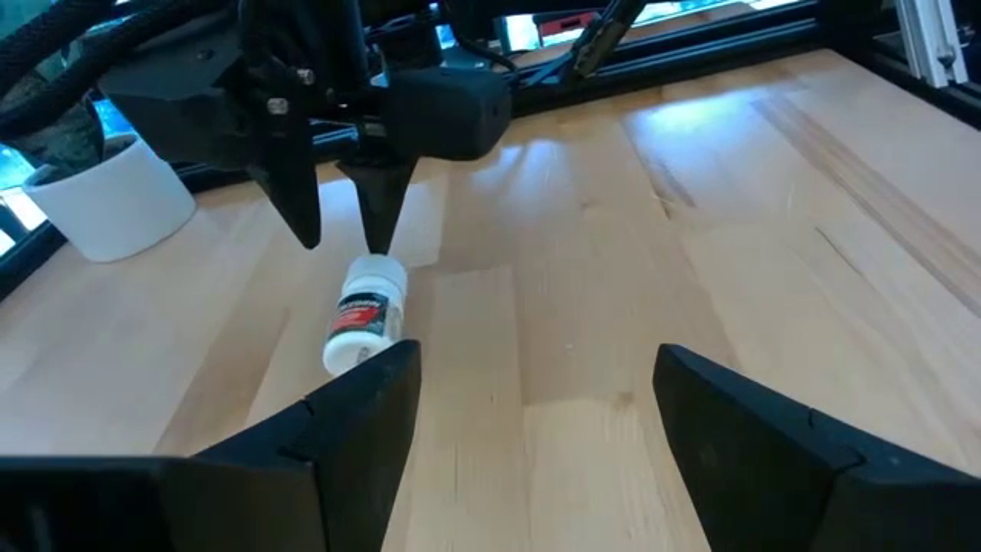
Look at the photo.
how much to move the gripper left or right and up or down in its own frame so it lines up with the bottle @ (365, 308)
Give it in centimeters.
left by 7.5 centimeters / down by 4.3 centimeters
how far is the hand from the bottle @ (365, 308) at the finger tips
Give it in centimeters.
15.7 centimeters
